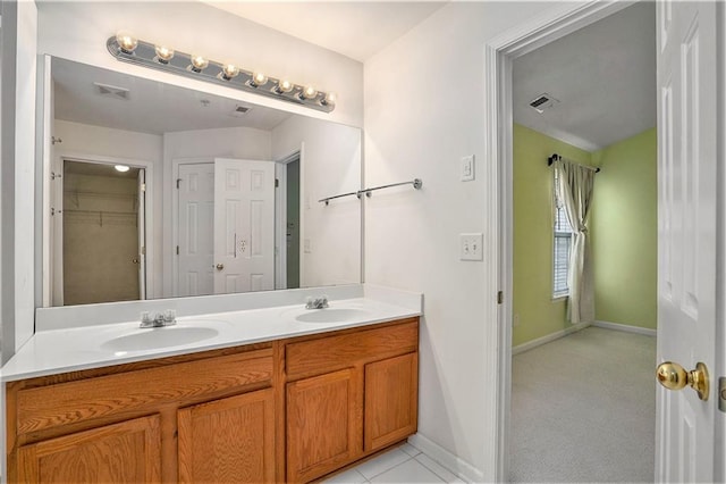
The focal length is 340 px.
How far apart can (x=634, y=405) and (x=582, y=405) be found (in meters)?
0.37

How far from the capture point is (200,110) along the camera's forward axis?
1.83 m

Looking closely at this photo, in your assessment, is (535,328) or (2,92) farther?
(535,328)

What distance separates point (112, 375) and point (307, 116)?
166 cm

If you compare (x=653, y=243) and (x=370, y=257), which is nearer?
(x=370, y=257)

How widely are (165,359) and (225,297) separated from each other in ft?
2.14

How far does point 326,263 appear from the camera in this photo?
225 cm

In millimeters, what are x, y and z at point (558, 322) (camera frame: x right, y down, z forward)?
(2366, 967, 4141)

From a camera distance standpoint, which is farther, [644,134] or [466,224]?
[644,134]

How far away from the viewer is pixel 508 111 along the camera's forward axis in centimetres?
159

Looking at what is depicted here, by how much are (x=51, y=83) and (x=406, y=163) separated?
169cm

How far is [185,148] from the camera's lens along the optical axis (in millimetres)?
1832

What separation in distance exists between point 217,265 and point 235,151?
657mm

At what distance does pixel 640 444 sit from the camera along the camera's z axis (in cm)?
195

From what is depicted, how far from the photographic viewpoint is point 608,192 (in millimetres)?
4617

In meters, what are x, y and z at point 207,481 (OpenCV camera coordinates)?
(-0.59, 0.91, 1.31)

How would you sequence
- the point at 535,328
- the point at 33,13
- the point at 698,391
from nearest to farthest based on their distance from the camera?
the point at 698,391 → the point at 33,13 → the point at 535,328

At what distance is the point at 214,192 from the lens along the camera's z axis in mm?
1910

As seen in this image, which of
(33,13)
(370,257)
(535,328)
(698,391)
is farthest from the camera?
(535,328)

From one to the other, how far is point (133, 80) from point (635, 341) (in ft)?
17.4

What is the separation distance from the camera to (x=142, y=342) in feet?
4.87

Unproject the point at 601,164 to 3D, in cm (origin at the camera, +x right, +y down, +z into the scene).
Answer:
(327, -106, 468)

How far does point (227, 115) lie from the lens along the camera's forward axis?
1.91m
